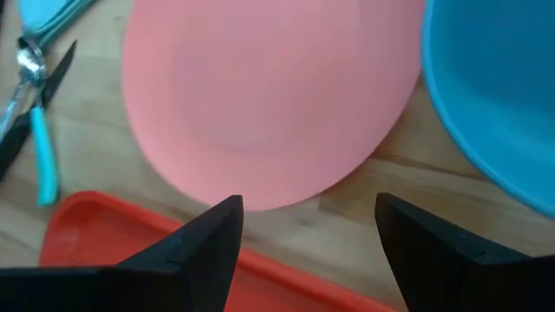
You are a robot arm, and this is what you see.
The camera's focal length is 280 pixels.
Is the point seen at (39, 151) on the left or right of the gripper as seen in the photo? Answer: Looks like left.
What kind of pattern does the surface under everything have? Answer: Light brown wood grain
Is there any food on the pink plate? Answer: No, the pink plate is empty.
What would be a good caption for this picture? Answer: Colourful dishes and some utensils lie on a wooden surface beneath a black gripper.
